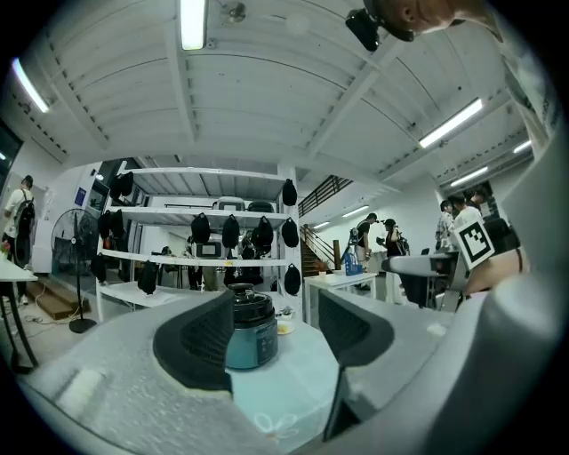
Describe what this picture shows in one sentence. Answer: A fisheye view from a gripper shows a teal and black lidded pot-like appliance on a table between the two dark jaws, with white shelves hung with black items and several people in the room behind it.
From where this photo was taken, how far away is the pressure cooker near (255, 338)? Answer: 0.34m
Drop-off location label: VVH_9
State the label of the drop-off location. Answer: The drop-off location is labelled VVH_9.
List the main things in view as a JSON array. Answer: ["gripper jaws", "teal and black lidded pot-like appliance", "table", "white shelves", "black hanging items", "standing fan", "people", "staircase", "ceiling lights", "black and white square marker"]
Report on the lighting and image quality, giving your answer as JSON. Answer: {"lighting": "indoor, lit by ceiling tube lights", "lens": "wide fisheye with dark corners", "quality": "somewhat soft, with muted colours"}
